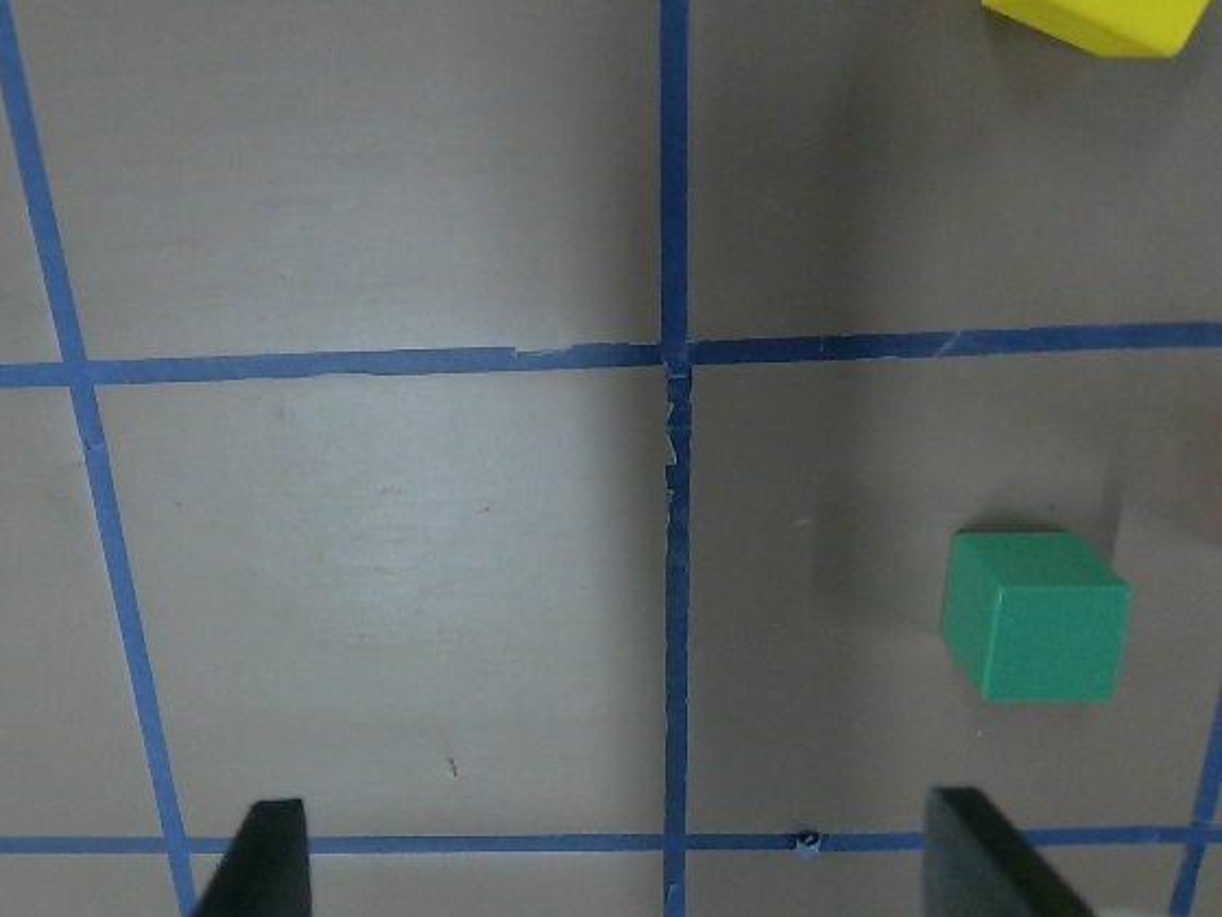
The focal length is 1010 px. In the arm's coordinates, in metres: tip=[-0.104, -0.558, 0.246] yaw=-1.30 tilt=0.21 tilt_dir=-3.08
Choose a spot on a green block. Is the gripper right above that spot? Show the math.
Green block: at (1035, 623)
Where the gripper would land: (591, 397)
Error right in the image: about 0.164 m
Error up in the image: about -0.076 m
Image right, in the arm's axes = (cos(yaw), sin(yaw)) = (cos(-1.30), sin(-1.30)) = (0.267, -0.964)
Image up, in the arm's axes = (-sin(yaw), cos(yaw)) = (0.964, 0.267)
Move = error right * image right + error up * image up = 0.164 * (0.267, -0.964) + (-0.076) * (0.964, 0.267) = (-0.029, -0.178) m
New position = tip + move = (-0.104, -0.558) + (-0.029, -0.178) = (-0.133, -0.736) m
Length of the move = sqrt((-0.029)^2 + (-0.178)^2) = 0.180 m
Lined up (within 0.02 m)? 0.180 >= 0.02, so no
